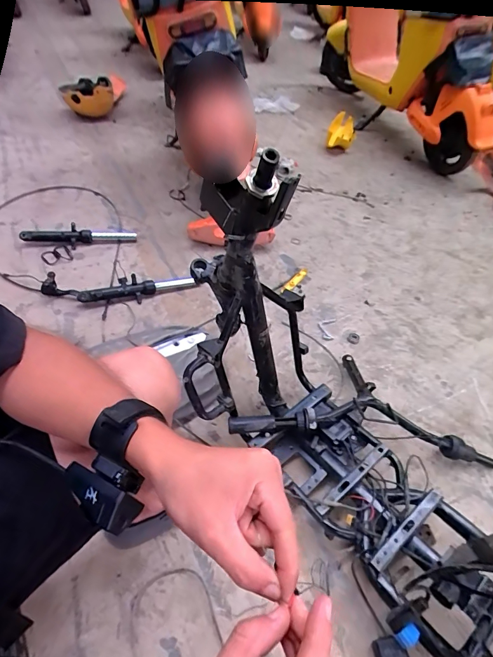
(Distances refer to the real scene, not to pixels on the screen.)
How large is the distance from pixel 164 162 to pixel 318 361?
3.581 ft

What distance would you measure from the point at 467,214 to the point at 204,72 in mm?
1157

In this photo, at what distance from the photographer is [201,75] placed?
1.126 metres

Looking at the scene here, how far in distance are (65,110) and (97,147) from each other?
373 millimetres

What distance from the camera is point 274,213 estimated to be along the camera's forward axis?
20.15 inches

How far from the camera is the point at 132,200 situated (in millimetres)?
1398

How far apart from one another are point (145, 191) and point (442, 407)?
4.081 feet

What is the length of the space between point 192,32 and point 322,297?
0.891 m

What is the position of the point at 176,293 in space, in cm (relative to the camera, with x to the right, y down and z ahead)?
(-20.8, -10.5, 112.0)

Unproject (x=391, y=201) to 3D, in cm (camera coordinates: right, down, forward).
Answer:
(59.0, -51.6, 153.7)

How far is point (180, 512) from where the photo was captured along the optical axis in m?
0.253

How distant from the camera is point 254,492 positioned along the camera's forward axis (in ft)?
0.826

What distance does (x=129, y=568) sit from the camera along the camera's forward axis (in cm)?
67.6

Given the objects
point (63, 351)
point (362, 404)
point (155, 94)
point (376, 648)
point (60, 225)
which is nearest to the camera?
point (63, 351)

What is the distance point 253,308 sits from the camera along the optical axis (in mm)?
696

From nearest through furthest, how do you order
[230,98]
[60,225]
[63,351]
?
[63,351] < [230,98] < [60,225]

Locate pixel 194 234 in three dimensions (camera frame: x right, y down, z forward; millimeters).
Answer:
(-171, -310, 1248)

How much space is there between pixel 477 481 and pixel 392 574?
328mm

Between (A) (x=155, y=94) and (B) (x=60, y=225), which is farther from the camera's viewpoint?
(A) (x=155, y=94)

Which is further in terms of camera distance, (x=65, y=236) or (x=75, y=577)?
(x=65, y=236)

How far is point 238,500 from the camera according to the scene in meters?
0.252

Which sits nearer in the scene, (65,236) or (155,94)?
(65,236)

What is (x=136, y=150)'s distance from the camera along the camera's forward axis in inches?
64.24
